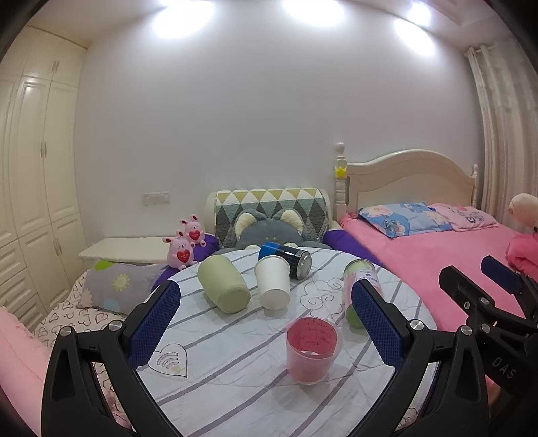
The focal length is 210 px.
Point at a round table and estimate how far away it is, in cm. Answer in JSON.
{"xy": [235, 376], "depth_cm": 20.7}
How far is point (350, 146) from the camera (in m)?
1.256
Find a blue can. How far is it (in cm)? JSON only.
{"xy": [296, 262], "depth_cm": 42.0}
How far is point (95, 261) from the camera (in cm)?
102.8
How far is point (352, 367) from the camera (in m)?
0.203
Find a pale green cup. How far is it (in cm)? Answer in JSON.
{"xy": [223, 288], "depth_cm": 32.8}
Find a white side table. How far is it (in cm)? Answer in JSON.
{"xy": [124, 248], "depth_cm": 121.6}
